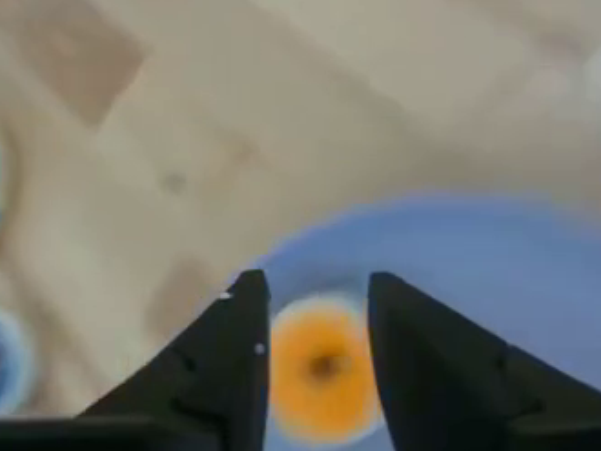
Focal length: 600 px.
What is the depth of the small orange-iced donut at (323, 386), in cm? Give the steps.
True span ≈ 4.6 cm
Edges: (307, 298), (331, 444)
Apparent span = √((331 - 307)² + (444 - 298)²) = 148 px
Depth = focal length · true span / apparent span = 600 · 4.6 / 148 = 18.6 cm
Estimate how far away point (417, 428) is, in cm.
8.1
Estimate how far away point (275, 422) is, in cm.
21.8
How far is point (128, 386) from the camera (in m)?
0.07
